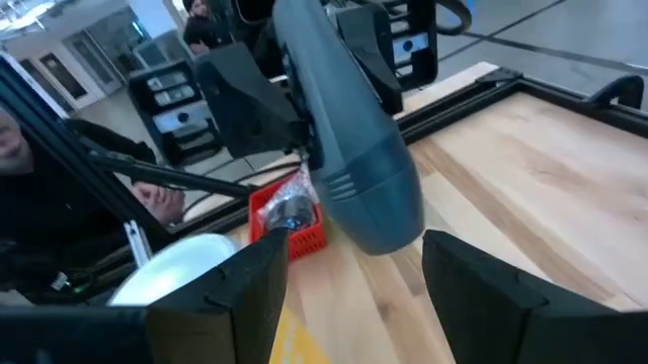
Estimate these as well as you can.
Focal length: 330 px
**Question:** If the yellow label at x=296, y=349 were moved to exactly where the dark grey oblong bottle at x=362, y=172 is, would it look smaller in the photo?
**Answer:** no

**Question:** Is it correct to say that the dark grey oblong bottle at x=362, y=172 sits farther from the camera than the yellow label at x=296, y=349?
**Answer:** no

